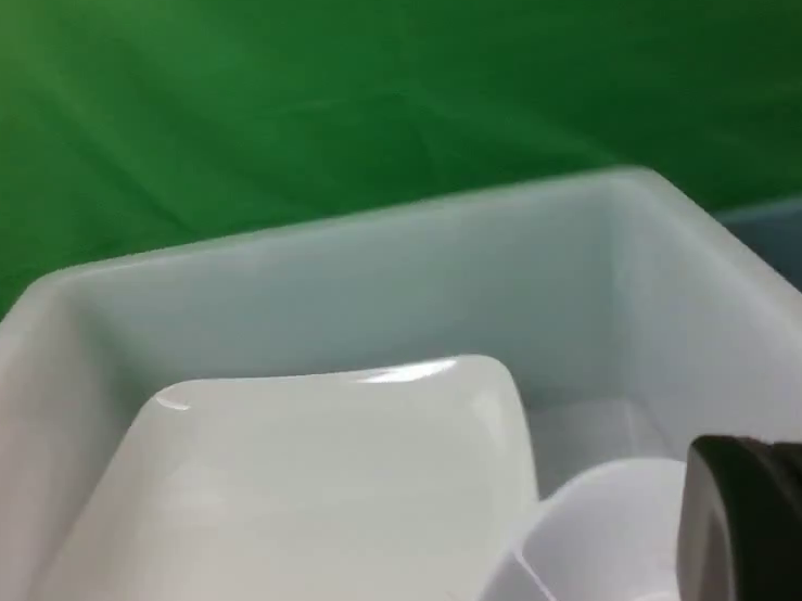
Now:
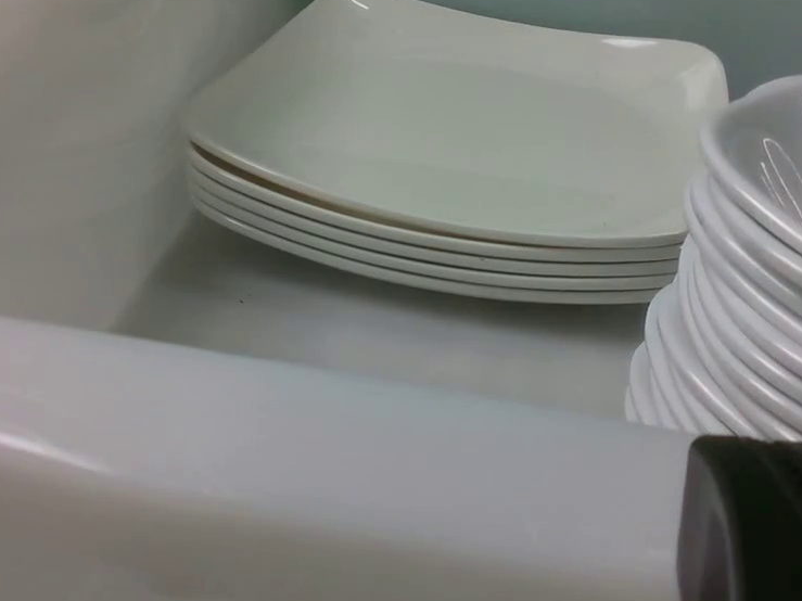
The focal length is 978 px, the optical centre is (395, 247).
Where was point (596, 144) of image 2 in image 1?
[424, 482]
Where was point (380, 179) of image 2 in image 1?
[238, 593]
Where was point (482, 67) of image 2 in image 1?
[306, 431]
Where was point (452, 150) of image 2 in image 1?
[298, 532]
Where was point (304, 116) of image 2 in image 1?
[153, 546]
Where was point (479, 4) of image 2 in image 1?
[289, 366]
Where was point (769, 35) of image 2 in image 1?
[543, 318]
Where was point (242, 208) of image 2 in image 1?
out of view
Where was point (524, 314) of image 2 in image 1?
out of view
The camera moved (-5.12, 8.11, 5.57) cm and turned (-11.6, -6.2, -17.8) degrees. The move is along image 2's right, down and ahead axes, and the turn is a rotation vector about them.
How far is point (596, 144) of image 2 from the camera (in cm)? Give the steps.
In image 1: (424, 482)
Lens distortion: small
Without the rotation = (424, 482) rotated by (11.6, 6.2, 17.8) degrees = (485, 297)
Disparity in y = 297 - 144 = 153 px
Pixels from centre = 297 - 247 = 50 px
Depth = (focal length × move down - pixels from centre × move ahead) / disparity = (978 × 8.11 - 50 × 5.57) / 153 = (7931.58 - 278.5) / 153 = 7653.08 / 153 = 50.0 cm
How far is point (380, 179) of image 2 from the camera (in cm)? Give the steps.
In image 1: (238, 593)
Lens distortion: small
Without the rotation = (238, 593) rotated by (11.6, 6.2, 17.8) degrees = (286, 338)
Disparity in y = 338 - 179 = 159 px
Pixels from centre = 338 - 247 = 91 px
Depth = (focal length × move down - pixels from centre × move ahead) / disparity = (978 × 8.11 - 91 × 5.57) / 159 = (7931.58 - 506.87) / 159 = 7424.71 / 159 = 46.7 cm
